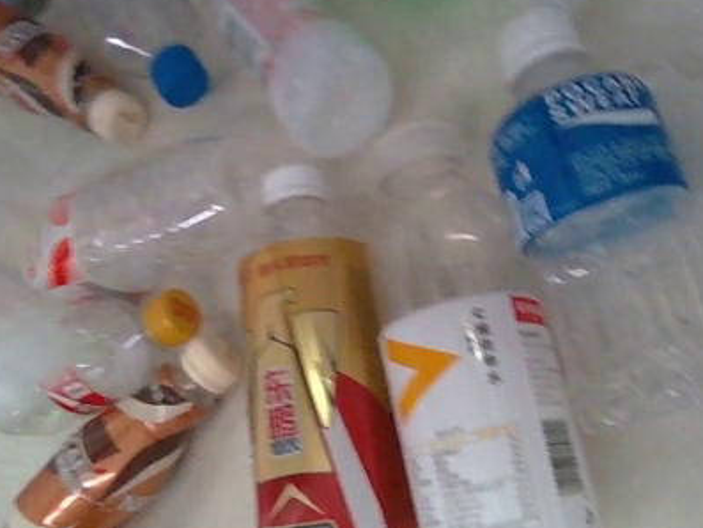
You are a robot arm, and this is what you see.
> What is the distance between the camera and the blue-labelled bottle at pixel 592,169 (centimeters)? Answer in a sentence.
It's about 23.8 centimetres away.
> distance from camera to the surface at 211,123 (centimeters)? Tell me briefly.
43.2 centimetres.
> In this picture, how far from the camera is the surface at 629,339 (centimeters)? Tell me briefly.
Somewhere near 28.1 centimetres.
